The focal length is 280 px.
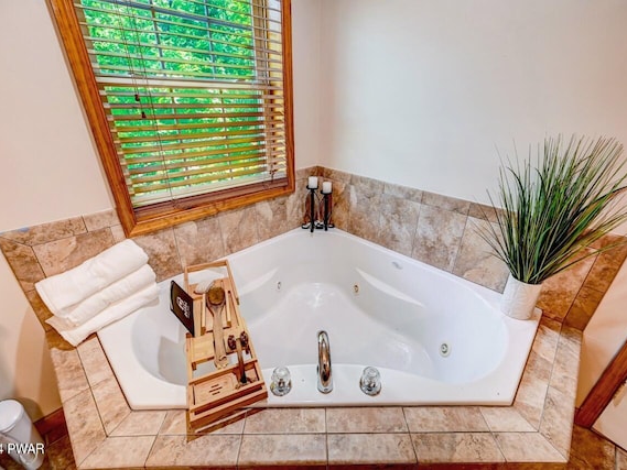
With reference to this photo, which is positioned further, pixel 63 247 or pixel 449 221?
pixel 449 221

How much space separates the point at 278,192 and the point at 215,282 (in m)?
0.68

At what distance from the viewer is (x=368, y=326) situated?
181 centimetres

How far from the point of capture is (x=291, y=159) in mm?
1793

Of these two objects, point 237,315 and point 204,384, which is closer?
point 204,384

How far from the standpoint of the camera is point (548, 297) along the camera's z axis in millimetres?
1260

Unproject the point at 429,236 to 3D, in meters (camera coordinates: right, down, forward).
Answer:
(0.65, 0.01, 1.56)

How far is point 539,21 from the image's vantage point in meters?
1.01

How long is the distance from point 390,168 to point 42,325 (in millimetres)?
1833

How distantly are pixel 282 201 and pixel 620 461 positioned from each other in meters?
2.09

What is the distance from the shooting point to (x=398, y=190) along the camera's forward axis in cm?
162

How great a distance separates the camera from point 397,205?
64.9 inches

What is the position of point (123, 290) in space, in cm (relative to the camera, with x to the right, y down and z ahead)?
(-82, 24, 121)

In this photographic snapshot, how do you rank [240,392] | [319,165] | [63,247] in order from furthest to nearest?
1. [319,165]
2. [63,247]
3. [240,392]

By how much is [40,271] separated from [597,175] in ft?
7.18

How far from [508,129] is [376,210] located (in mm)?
790

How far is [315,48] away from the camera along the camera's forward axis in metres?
1.71

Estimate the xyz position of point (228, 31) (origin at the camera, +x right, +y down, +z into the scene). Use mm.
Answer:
(-408, -983, 1341)

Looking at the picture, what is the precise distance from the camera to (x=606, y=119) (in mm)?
970

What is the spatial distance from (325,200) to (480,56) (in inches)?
44.1

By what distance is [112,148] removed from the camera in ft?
3.76

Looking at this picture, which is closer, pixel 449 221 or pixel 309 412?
pixel 309 412

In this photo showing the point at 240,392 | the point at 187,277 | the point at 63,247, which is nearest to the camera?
the point at 240,392
